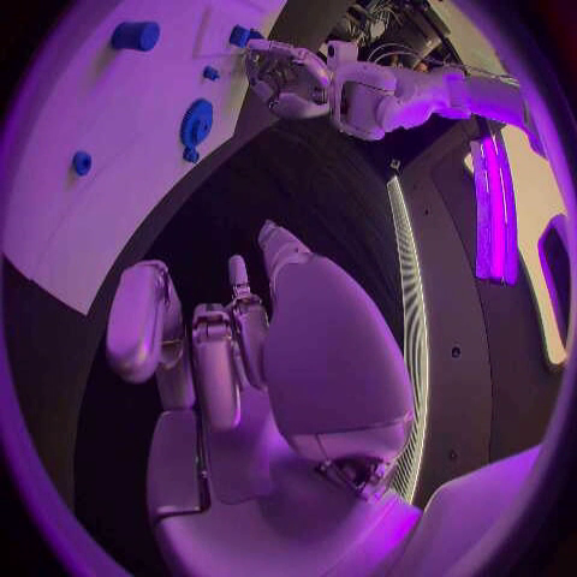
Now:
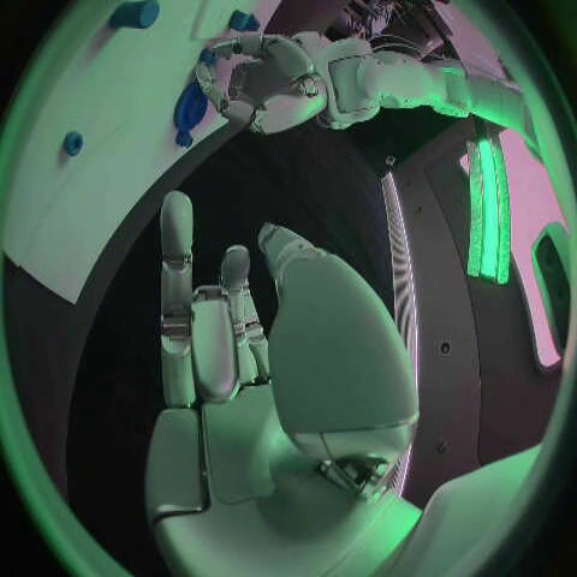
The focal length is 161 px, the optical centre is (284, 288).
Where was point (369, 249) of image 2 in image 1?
[377, 255]
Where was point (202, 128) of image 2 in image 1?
[208, 142]
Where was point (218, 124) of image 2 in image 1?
[224, 138]
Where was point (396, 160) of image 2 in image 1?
[400, 163]
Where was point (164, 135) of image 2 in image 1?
[171, 151]
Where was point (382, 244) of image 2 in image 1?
[390, 249]
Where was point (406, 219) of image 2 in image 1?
[414, 222]
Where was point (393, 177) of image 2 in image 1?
[399, 180]
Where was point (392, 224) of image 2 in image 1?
[399, 228]
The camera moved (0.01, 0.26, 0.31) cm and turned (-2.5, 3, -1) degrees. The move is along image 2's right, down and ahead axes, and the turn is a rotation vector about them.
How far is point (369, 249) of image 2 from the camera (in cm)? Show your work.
Same point in image 1: (377, 255)
Lens distortion: too large to triangulate
Depth ≈ 162.0 cm
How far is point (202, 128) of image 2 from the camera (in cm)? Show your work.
Same point in image 1: (208, 142)
Lens distortion: too large to triangulate
Depth ≈ 20.8 cm
